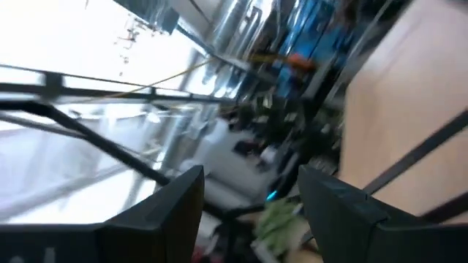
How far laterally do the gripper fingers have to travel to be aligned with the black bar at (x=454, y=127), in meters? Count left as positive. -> -0.146
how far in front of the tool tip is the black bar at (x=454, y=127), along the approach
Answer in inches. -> 2.4
